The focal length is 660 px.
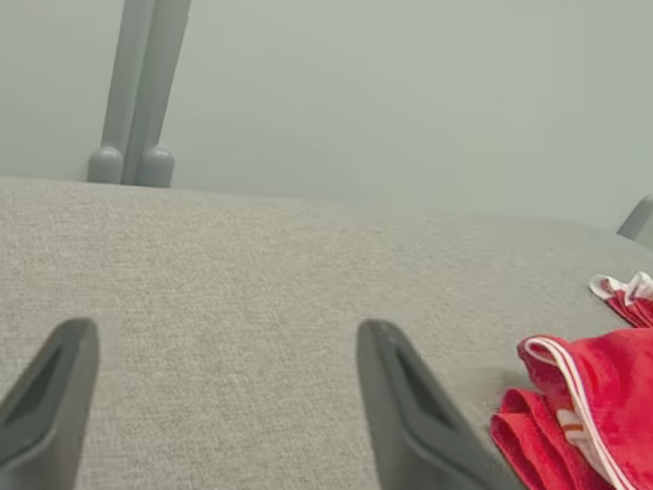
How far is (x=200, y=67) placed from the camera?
72.3 centimetres

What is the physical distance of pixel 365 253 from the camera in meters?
0.424

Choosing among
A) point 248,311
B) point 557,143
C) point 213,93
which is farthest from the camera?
point 557,143

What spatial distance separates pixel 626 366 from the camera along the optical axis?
1.045 feet

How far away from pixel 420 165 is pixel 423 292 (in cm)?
59.1

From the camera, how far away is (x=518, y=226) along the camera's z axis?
56.9 cm

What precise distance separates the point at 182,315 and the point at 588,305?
297mm

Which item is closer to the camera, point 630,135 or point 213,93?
point 213,93

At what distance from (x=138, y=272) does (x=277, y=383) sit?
9.1cm

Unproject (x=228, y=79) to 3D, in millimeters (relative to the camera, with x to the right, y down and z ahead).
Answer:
(-110, -185, 748)

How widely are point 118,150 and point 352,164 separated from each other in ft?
1.069

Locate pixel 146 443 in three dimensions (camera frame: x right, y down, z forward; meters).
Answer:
(-0.065, 0.073, 0.230)

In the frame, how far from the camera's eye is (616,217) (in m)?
1.274

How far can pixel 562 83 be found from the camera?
100.6cm

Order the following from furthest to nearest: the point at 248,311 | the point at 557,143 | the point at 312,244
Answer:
the point at 557,143 > the point at 312,244 > the point at 248,311

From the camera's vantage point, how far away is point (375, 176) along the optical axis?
949 mm

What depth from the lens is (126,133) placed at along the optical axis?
719mm

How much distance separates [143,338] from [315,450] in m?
0.087

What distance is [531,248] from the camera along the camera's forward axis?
535 mm

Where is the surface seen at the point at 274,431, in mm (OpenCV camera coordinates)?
(-20, 76, 260)

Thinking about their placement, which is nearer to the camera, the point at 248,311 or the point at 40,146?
the point at 248,311

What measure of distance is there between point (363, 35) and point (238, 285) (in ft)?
1.759

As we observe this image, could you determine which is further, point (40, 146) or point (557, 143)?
point (557, 143)
